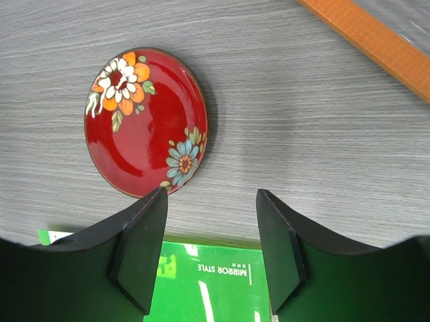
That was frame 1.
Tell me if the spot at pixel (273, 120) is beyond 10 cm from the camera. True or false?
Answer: true
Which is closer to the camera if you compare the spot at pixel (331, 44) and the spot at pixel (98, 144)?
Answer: spot at pixel (331, 44)
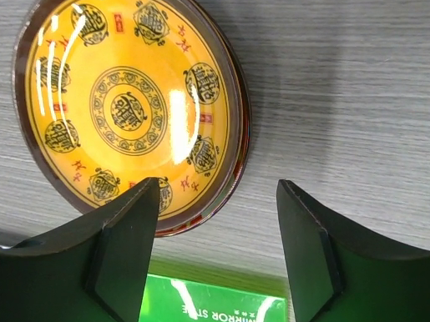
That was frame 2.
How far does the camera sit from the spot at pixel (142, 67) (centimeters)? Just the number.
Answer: 18.2
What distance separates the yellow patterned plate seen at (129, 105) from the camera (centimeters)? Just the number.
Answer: 19.4
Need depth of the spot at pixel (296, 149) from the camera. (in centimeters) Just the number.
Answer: 18.1
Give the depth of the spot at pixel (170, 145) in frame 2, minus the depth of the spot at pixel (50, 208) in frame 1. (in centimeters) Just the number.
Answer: -18.1
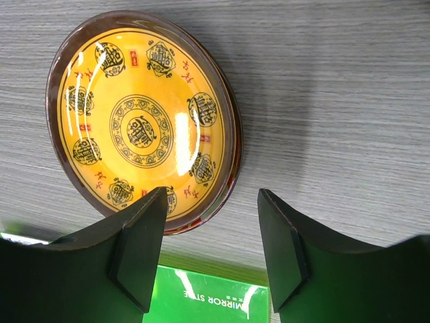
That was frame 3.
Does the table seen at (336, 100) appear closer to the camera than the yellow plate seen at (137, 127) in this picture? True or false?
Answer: true
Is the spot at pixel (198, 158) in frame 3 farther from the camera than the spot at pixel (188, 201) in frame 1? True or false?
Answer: false
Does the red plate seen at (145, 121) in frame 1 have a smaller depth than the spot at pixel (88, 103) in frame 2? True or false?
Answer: false
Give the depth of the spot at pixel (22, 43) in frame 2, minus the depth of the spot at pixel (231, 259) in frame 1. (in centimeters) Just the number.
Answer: -7.0
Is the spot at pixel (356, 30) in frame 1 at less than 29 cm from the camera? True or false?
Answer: true
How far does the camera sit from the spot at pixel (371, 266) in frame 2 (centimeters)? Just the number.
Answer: 5.6
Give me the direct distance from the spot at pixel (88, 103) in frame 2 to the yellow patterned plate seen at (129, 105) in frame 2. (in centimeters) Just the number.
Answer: 3.0
